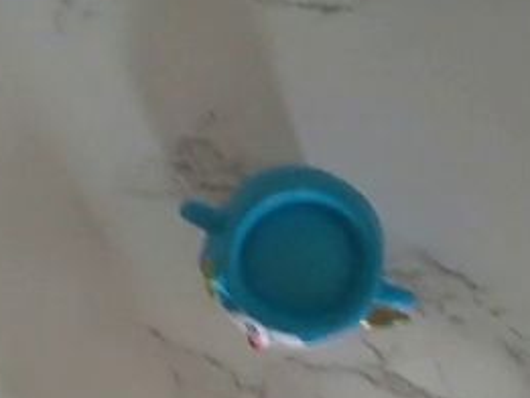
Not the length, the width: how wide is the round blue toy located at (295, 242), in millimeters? ~26 mm
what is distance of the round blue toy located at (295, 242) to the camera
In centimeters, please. ~11.7 cm
